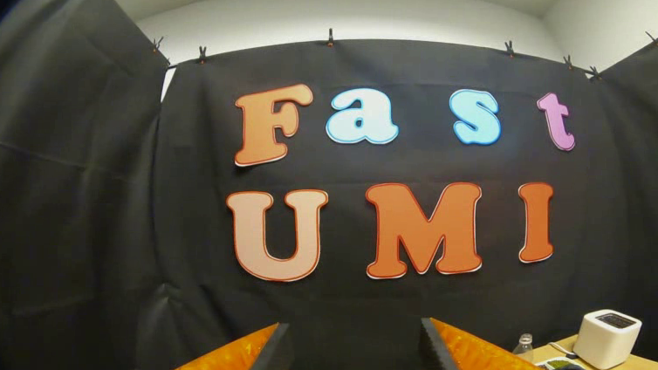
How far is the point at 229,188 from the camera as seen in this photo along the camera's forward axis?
30.67 inches

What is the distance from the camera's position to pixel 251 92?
902mm

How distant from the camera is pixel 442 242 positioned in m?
0.698

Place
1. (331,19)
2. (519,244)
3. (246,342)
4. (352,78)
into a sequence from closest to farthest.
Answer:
(246,342) → (519,244) → (352,78) → (331,19)

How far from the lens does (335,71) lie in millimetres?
918

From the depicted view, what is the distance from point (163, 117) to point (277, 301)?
0.797 metres

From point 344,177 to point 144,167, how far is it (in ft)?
2.004

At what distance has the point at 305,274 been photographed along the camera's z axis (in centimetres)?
72.2

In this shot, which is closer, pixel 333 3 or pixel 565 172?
pixel 565 172

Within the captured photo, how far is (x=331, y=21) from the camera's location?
1.334m

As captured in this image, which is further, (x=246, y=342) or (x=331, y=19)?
(x=331, y=19)

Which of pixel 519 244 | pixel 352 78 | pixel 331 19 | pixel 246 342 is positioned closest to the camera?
pixel 246 342

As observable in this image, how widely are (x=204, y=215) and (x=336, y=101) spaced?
1.857ft

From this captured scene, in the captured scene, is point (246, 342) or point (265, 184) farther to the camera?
point (265, 184)

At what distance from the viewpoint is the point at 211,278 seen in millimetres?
744

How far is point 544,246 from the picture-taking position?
2.196 feet

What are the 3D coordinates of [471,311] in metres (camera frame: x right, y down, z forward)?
(0.413, 0.420, 0.660)

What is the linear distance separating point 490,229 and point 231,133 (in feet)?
2.776

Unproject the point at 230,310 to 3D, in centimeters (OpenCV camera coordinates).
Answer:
(-30.8, 42.6, 73.7)

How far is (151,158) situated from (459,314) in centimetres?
108.4

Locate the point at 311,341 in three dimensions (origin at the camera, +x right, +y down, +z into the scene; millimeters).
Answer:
(-62, 517, 697)

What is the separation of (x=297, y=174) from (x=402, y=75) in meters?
0.537

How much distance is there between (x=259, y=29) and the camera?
1.329m
